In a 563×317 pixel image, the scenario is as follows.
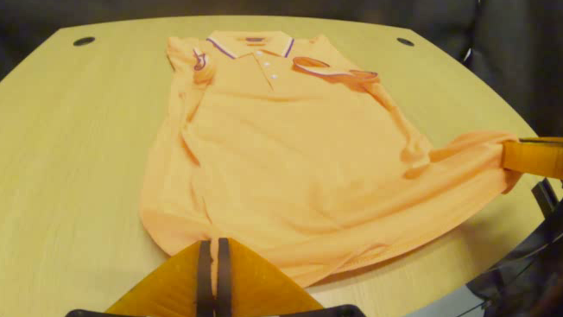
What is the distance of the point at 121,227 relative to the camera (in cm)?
21.6

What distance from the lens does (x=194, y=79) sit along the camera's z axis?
38.6cm

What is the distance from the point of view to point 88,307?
0.505 ft

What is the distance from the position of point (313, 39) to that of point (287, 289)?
0.57 metres

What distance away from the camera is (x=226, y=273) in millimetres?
113

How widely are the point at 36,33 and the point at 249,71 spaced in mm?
763

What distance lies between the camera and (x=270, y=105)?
1.225 feet

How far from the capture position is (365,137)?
1.158 feet

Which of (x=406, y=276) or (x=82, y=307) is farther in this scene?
(x=406, y=276)

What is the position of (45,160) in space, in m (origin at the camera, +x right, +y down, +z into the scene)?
(-0.277, 0.014, 0.242)

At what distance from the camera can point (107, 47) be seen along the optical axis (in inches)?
18.63

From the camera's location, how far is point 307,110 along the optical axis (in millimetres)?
378

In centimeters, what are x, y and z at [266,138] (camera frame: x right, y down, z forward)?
(-1.8, -2.6, 32.6)

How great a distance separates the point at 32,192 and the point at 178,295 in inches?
10.14

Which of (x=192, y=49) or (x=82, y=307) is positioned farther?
(x=192, y=49)

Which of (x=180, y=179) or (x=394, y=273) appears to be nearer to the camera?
(x=394, y=273)

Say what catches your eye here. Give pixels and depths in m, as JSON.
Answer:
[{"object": "collar", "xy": [251, 45], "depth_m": 0.508}, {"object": "shirt", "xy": [291, 147], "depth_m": 0.323}]

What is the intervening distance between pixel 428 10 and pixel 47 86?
3.426ft
